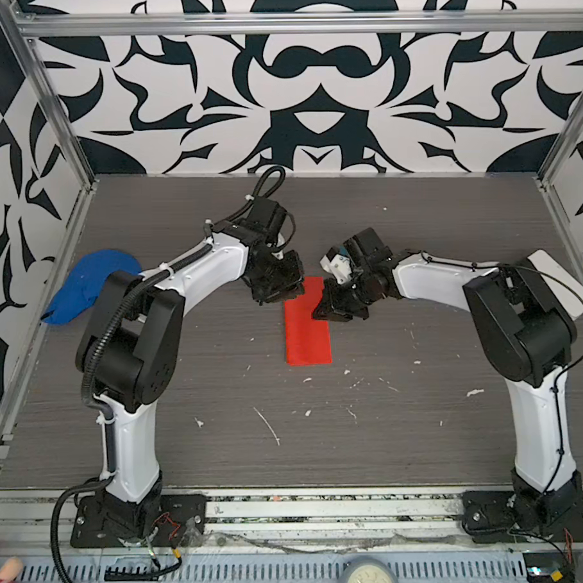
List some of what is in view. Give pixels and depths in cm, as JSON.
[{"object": "white slotted cable duct", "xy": [229, 568], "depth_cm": 71.5}, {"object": "black cable at left base", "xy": [50, 526], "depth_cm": 70.2}]
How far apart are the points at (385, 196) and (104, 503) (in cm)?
90.7
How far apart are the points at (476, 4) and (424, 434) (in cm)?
81.3
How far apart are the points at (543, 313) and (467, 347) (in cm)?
9.7
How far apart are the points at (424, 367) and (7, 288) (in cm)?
82.6
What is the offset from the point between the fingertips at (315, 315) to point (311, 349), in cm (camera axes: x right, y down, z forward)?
-1.0, 5.8, -4.4
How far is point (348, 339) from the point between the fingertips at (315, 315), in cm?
8.1
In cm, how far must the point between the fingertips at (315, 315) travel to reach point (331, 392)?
15.7
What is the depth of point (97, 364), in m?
0.521
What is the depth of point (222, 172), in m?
1.289
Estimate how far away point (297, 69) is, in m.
1.063
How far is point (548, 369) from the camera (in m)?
0.584
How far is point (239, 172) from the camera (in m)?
1.284
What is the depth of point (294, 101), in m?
1.122
